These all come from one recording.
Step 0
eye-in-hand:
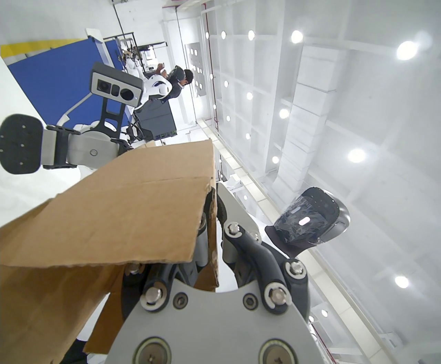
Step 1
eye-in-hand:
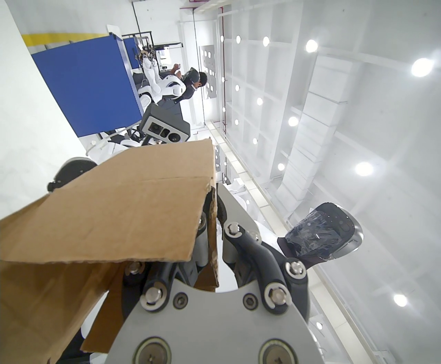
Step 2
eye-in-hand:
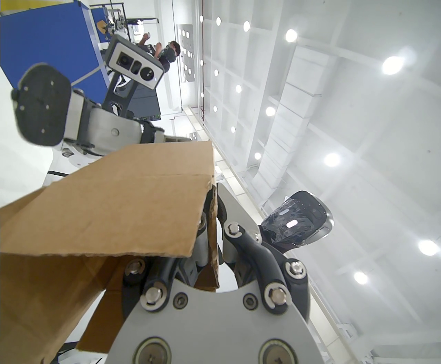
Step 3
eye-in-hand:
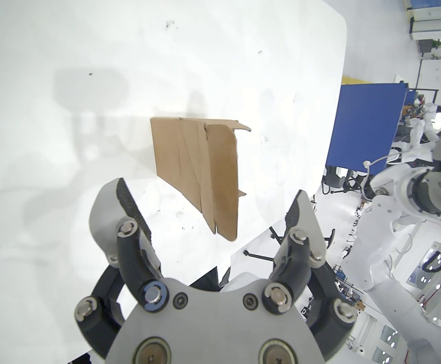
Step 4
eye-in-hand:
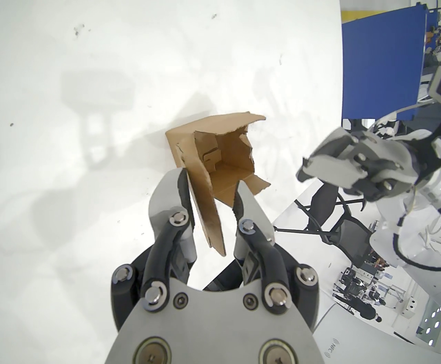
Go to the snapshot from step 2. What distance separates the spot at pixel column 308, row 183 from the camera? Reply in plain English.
3.9 m, roughly.

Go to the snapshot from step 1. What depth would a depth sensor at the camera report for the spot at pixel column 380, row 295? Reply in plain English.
Roughly 3.0 m from the viewpoint.

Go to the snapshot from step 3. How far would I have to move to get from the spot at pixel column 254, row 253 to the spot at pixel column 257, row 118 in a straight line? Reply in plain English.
Roughly 2.0 m.

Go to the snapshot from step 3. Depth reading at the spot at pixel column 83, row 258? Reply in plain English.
Around 0.2 m.

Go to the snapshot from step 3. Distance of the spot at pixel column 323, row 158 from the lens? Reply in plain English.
I'd say 0.6 m.

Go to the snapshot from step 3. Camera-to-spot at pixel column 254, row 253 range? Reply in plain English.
The camera is 2.0 m from the spot at pixel column 254, row 253.

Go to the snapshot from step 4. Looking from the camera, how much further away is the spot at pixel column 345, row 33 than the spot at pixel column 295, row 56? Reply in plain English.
0.7 m, approximately.

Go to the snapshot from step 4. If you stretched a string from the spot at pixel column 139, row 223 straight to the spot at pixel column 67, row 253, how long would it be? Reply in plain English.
The distance is about 0.1 m.

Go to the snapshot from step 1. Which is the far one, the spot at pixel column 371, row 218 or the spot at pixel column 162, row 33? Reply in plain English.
The farther one is the spot at pixel column 162, row 33.

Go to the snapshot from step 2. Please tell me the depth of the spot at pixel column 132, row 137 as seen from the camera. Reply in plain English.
Depth: 0.2 m.

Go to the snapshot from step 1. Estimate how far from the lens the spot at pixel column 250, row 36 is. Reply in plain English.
Approximately 4.6 m.

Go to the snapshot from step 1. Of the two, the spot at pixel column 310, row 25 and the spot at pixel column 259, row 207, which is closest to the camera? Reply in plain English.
Looks like the spot at pixel column 310, row 25.

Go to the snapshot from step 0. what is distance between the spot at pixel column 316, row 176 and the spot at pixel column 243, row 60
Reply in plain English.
Straight line: 4.0 m.

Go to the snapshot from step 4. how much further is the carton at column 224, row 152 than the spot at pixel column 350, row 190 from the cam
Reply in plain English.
Looks like 0.1 m.

